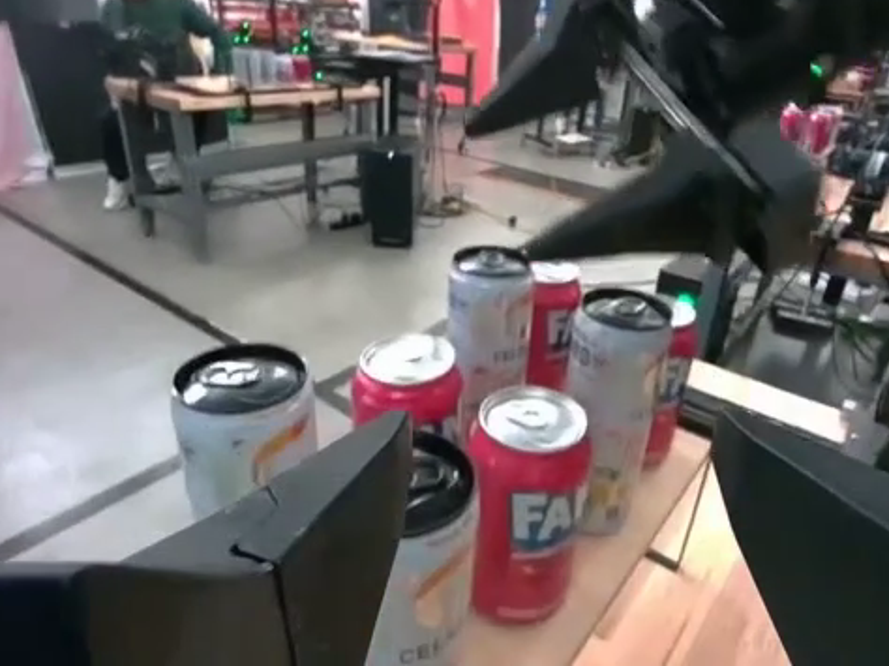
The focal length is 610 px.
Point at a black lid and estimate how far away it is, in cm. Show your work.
Position in the image: (241, 378)
Endpoints: (175, 379), (304, 379)
Size in pixels = 304 - 175 = 129 px
Physical size ≈ 5.2 cm
Distance = focal length * physical size / size in pixels = 610 * 5.2 / 129 = 24.6 cm
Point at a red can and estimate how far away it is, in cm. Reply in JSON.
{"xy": [529, 443], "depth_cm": 28.8}
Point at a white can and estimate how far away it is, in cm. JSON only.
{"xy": [244, 424], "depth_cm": 24.0}
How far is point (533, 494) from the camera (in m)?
0.288
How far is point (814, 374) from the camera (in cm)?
251.7
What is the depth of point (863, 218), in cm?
166.9
